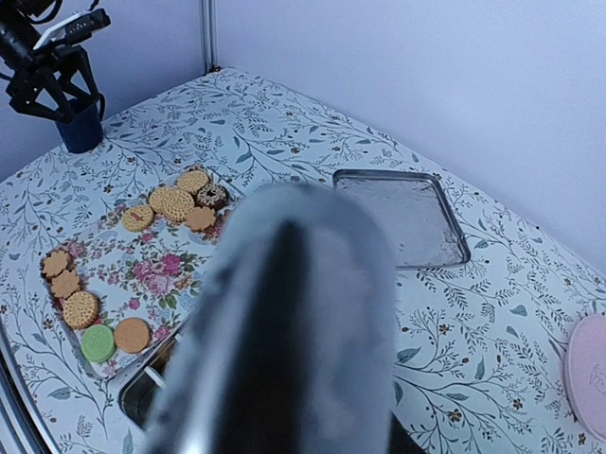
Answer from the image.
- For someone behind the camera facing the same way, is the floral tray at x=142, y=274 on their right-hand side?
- No
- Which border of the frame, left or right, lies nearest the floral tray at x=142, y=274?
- Left
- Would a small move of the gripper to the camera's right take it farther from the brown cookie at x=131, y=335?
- Yes
